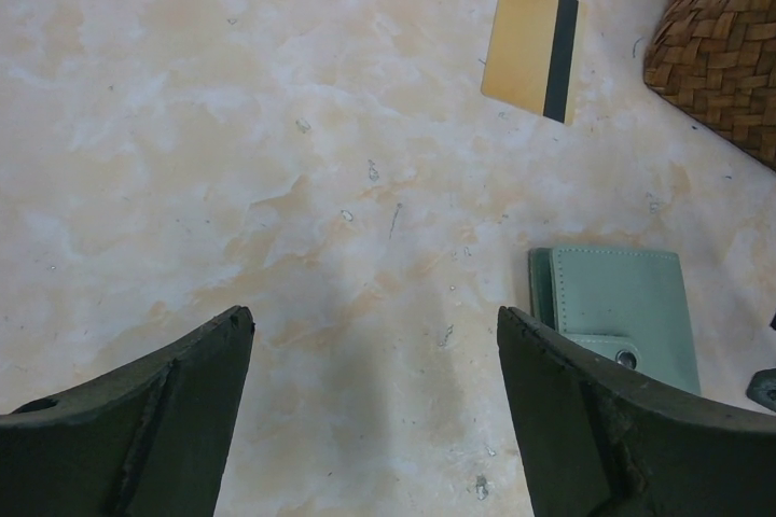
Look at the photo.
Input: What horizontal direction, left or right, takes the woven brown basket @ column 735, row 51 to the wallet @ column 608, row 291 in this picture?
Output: left
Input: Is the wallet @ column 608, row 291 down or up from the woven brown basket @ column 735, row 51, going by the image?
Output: down
